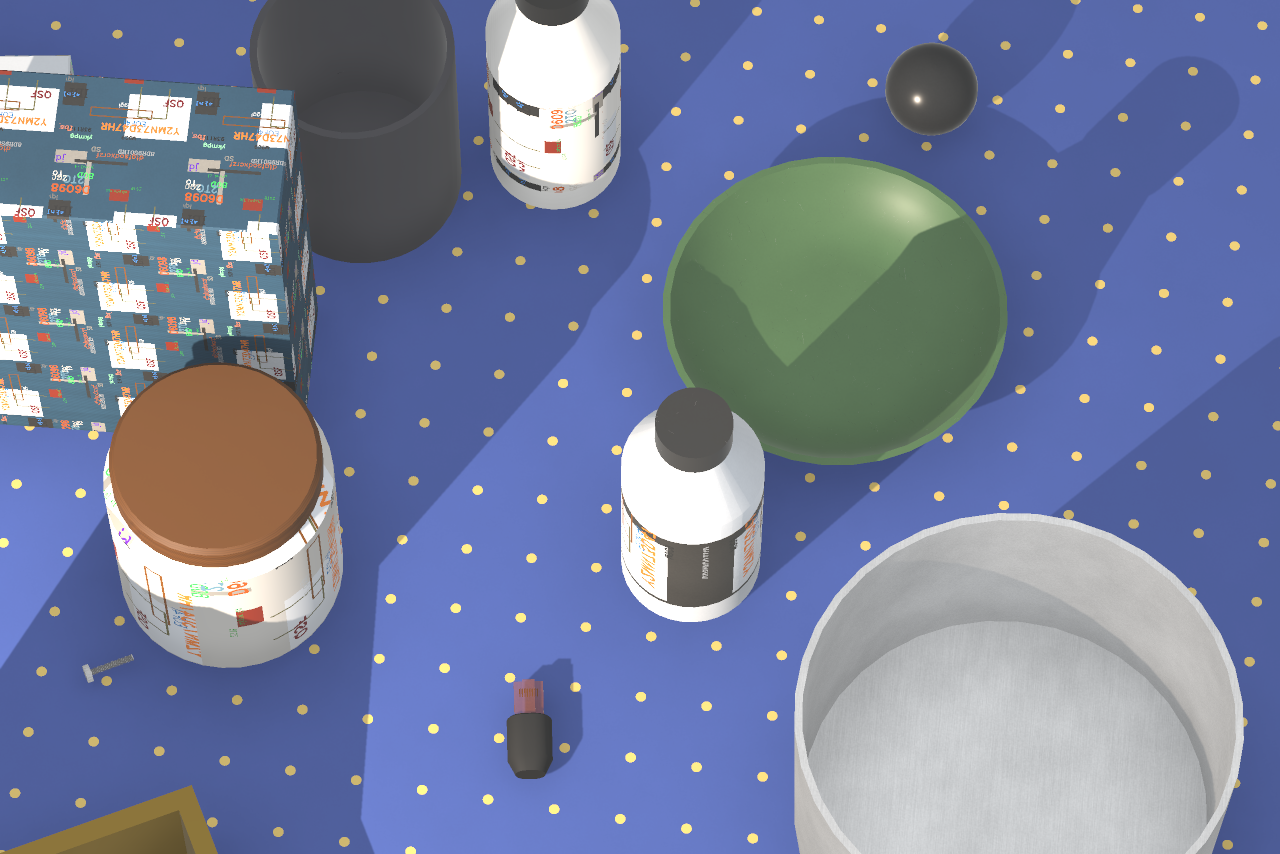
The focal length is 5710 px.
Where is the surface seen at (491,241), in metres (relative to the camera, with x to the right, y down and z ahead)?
(-0.061, -0.076, 2.349)

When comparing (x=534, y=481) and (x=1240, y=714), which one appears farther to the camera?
(x=534, y=481)

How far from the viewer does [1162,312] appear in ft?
7.66

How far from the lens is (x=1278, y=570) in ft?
7.50

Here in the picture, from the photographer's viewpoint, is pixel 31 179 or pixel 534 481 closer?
pixel 31 179

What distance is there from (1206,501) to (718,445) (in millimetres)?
238

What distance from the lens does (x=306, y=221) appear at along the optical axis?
7.397 ft

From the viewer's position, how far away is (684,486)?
2.19 m

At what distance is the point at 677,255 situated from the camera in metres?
2.32

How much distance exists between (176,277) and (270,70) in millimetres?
159

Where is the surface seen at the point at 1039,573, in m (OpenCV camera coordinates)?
(0.156, 0.057, 2.230)

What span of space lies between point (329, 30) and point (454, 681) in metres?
0.27

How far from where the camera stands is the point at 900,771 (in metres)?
2.24

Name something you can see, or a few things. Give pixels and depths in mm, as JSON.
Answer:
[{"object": "jar", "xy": [224, 515], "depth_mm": 2176}, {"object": "bowl", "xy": [836, 309], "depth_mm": 2331}]

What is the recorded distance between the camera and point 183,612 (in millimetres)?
2217

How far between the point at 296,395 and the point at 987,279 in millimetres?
301

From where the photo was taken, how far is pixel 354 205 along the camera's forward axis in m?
2.30
